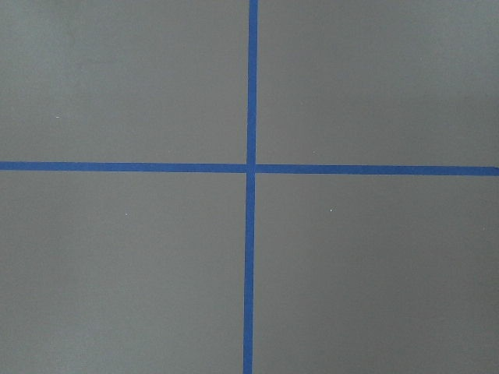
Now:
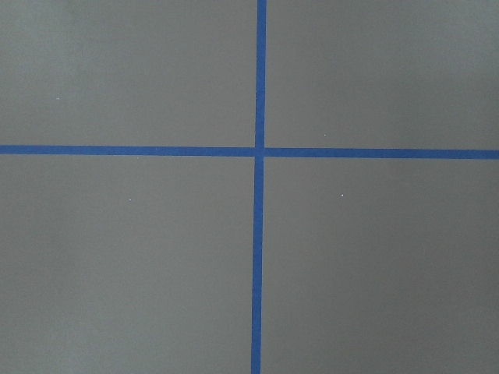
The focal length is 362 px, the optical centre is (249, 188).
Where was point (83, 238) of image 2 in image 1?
[82, 251]
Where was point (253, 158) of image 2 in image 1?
[244, 174]
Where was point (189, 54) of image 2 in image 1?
[183, 74]
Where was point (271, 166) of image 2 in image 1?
[262, 181]
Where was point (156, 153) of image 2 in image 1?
[151, 169]
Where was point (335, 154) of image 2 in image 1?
[324, 170]
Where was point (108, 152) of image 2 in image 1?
[106, 168]
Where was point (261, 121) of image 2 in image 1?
[253, 139]
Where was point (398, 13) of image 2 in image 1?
[384, 34]
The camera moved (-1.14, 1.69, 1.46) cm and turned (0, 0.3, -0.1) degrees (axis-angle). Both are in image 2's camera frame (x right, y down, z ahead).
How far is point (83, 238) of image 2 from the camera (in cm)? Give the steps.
Match in image 1: (82, 251)
Lens distortion: small
Corrected for the turn = (82, 251) rotated by (0, -0.3, 0.1) degrees = (80, 251)
Disparity in y = 251 - 238 = 13 px
Pixels from centre = 251 - 188 = 63 px
Depth = (focal length · move down - pixels from centre · move ahead) / disparity = (362 · 1.69 - 63 · 1.46) / 13 = (611.78 - 91.98) / 13 = 519.8 / 13 = 40.0 cm
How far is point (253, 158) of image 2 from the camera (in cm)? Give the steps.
Match in image 1: (244, 174)
Lens distortion: small
Corrected for the turn = (244, 174) rotated by (0, -0.3, 0.1) degrees = (242, 174)
Disparity in y = 174 - 158 = 16 px
Pixels from centre = 174 - 188 = -14 px
Depth = (focal length · move down - pixels from centre · move ahead) / disparity = (362 · 1.69 - (-14) · 1.46) / 16 = (611.78 - (-20.44)) / 16 = 632.22 / 16 = 39.5 cm
